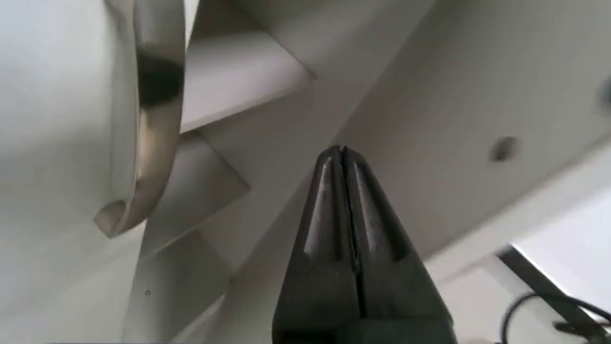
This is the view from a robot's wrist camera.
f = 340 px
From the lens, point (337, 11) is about 32.0 centimeters away.
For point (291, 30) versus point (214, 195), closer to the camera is point (291, 30).
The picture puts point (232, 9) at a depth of 36.3 centimeters.
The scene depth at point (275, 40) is 36.5 centimeters.
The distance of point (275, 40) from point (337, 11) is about 7.8 centimeters.
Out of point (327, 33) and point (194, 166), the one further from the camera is point (194, 166).
